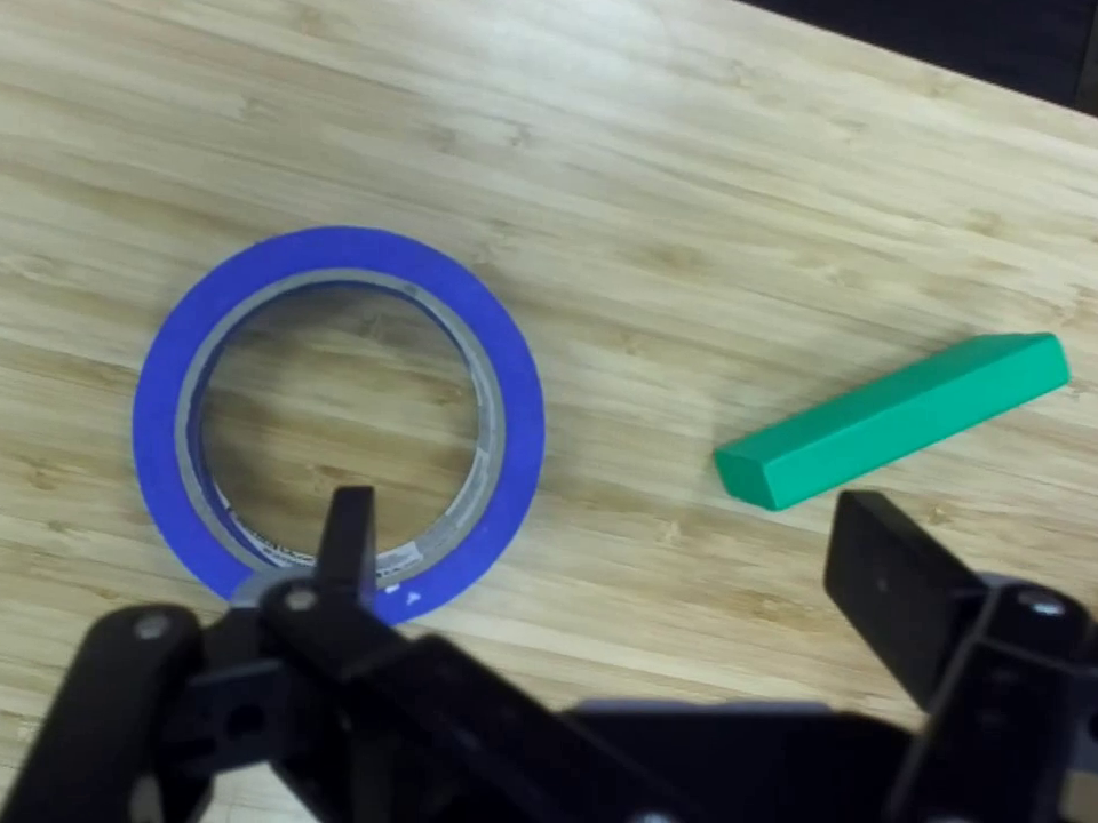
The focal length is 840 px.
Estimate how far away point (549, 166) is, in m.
0.231
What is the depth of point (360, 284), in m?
0.207
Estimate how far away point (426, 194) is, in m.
0.227
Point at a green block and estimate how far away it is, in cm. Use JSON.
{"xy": [893, 421], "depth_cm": 22.1}
